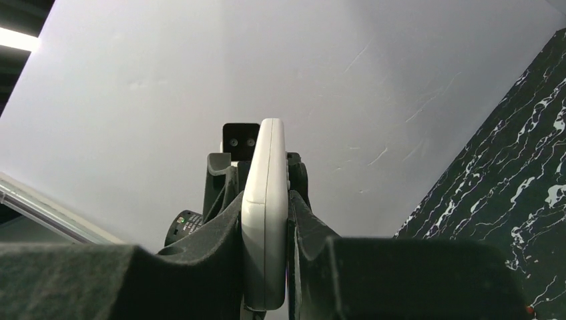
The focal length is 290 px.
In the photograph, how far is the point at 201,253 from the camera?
69 millimetres

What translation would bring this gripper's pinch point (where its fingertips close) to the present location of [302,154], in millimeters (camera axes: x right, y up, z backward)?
(54, 38, -548)

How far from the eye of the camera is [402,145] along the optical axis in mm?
688

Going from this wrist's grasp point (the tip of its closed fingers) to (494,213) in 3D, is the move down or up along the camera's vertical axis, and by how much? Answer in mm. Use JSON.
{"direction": "down", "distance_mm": 69}

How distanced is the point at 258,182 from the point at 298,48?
1.950 ft

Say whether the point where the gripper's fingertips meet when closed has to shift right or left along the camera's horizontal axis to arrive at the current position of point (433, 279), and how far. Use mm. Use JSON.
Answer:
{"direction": "right", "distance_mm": 24}

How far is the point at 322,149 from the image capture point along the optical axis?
693 mm

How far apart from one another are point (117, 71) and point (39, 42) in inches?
7.25

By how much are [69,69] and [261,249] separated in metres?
0.78

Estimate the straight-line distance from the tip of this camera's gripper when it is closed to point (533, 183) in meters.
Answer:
0.52

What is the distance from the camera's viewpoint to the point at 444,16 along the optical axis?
628 mm

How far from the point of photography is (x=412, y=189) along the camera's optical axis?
27.97 inches

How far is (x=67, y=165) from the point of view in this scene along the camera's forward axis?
0.71 meters

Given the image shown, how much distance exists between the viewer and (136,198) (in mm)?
725

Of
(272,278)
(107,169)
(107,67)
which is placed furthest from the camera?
(107,169)

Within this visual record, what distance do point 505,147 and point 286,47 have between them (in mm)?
491

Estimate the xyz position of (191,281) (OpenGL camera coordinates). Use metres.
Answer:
(-0.015, -0.020, -0.048)

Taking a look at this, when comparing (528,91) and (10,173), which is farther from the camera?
(10,173)

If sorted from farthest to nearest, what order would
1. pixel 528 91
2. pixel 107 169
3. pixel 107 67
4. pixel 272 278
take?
pixel 107 169 > pixel 107 67 > pixel 528 91 > pixel 272 278

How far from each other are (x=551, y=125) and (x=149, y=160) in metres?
0.82

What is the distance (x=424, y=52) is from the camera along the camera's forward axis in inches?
25.36

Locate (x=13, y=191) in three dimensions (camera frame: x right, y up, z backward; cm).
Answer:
(-65.7, -7.0, -69.5)

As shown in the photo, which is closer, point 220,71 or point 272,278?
point 272,278

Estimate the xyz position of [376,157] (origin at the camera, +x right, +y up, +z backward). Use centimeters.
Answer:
(22.3, 1.3, -69.5)

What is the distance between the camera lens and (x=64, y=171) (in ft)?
2.34

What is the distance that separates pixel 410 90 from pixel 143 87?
61.9 cm
